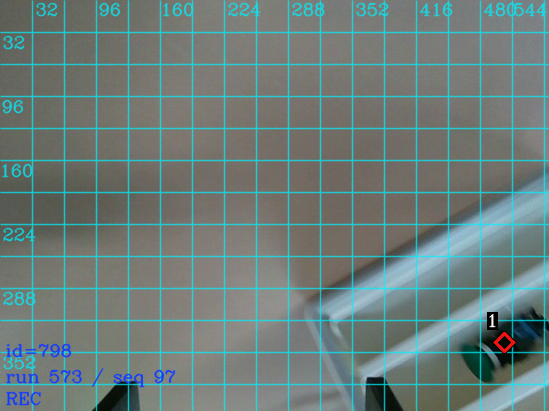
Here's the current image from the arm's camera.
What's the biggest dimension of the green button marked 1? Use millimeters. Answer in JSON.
{"value_mm": 83}
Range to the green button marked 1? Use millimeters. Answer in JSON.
{"value_mm": 356}
